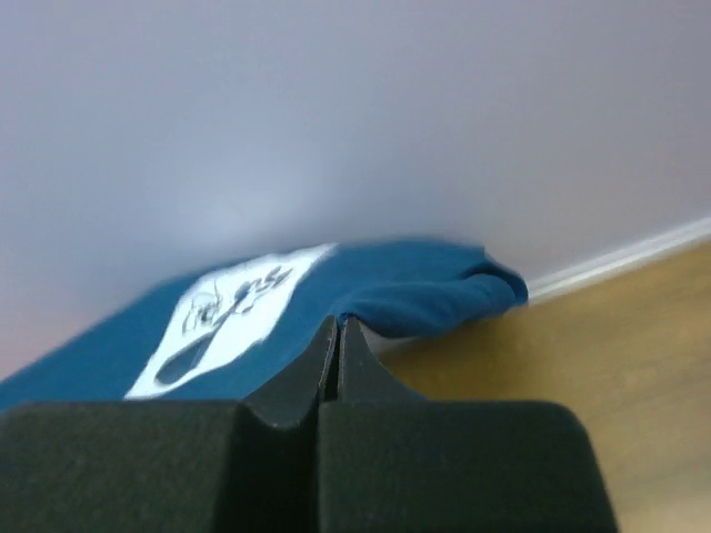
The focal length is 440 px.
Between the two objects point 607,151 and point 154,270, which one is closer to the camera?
point 607,151

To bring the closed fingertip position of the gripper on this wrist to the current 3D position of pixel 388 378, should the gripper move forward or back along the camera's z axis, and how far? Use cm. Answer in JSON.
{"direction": "back", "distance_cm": 5.6}

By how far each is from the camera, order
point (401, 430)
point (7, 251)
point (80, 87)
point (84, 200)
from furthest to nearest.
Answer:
point (7, 251) > point (84, 200) > point (80, 87) > point (401, 430)

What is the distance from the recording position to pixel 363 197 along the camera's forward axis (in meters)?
0.46

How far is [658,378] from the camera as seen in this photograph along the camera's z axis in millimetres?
442

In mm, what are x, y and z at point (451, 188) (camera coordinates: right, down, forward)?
(99, -86, 463)

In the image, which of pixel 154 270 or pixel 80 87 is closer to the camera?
pixel 80 87

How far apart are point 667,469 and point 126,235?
23.35 inches

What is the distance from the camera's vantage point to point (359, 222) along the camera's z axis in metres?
0.49

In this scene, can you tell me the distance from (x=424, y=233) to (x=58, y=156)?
1.235 ft

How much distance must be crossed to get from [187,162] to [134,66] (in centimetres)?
9.4

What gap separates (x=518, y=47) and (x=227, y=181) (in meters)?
0.28

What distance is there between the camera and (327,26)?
319 mm

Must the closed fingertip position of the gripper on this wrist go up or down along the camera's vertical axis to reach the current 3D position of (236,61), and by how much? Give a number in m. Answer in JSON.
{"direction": "up", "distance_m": 0.180}

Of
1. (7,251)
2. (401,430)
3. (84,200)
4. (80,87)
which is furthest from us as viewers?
(7,251)

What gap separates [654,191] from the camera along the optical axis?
0.50 metres

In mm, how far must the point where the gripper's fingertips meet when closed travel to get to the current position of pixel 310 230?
355

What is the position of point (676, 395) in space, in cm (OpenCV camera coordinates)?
(31.5, 12.6, 42.8)

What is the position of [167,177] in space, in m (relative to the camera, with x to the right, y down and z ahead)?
(-0.184, -0.088, 0.416)

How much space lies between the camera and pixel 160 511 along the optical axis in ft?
0.10

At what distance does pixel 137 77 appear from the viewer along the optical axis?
337mm

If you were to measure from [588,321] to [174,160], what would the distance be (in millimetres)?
478

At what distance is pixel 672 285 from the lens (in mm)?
477

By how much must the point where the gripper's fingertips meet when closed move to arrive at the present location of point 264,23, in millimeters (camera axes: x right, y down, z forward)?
(-62, -198, 165)

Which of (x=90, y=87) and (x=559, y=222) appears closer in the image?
(x=90, y=87)

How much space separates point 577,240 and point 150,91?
1.632 ft

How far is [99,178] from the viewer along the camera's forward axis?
410 mm
